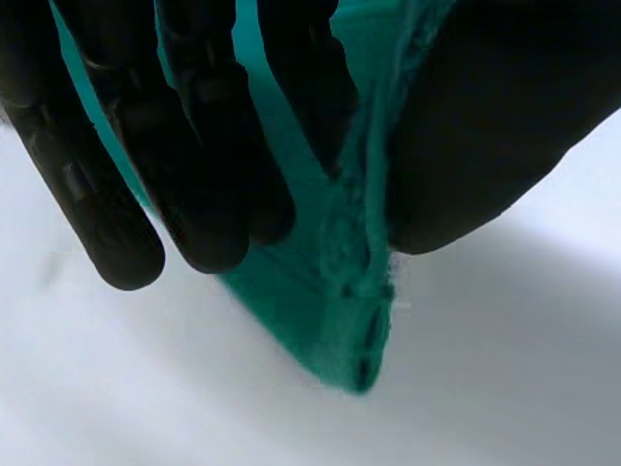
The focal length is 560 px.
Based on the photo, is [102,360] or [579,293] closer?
[579,293]

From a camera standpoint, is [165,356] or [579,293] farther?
[165,356]

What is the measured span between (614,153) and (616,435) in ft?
0.327

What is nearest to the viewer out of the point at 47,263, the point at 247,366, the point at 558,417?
the point at 558,417

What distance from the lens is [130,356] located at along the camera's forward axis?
0.262m

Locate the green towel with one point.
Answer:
(354, 261)

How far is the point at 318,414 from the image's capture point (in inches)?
8.86

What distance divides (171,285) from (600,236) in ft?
0.596

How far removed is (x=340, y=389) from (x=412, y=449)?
3.6cm

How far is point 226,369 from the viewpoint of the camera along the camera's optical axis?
0.801 ft

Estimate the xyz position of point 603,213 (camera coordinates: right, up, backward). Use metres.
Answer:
(0.105, 0.006, -0.205)

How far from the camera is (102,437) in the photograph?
0.260 metres

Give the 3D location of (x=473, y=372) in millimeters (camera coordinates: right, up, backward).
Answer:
(61, -52, -207)

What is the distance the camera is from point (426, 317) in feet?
0.699

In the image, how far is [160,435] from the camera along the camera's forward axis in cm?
24.9

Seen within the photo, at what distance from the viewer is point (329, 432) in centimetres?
22.2

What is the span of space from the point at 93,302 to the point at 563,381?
0.217m

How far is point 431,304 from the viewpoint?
21.3 centimetres
